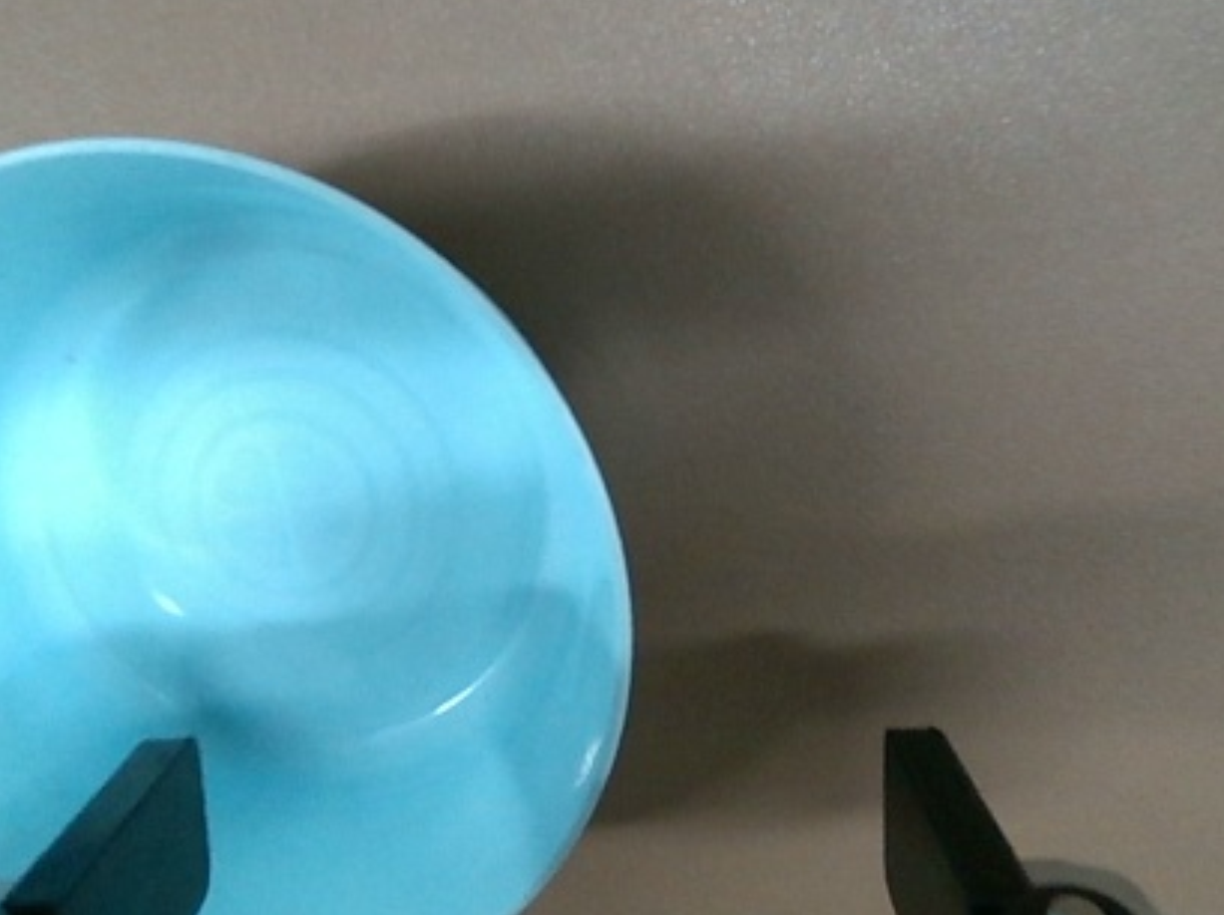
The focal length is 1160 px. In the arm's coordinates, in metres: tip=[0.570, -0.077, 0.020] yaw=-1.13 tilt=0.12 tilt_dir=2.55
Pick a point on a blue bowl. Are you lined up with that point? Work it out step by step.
Blue bowl: at (127, 441)
Where the gripper would land: (547, 769)
Error right in the image: about -0.074 m
Error up in the image: about 0.039 m
Image right, in the arm's axes = (cos(yaw), sin(yaw)) = (cos(-1.13), sin(-1.13)) = (0.427, -0.904)
Image up, in the arm's axes = (-sin(yaw), cos(yaw)) = (0.904, 0.427)
Move = error right * image right + error up * image up = -0.074 * (0.427, -0.904) + 0.039 * (0.904, 0.427) = (0.004, 0.084) m
New position = tip + move = (0.570, -0.077) + (0.004, 0.084) = (0.574, 0.007) m
Length of the move = sqrt(0.004^2 + 0.084^2) = 0.084 m
Lined up (within 0.02 m)? 0.084 >= 0.02, so no
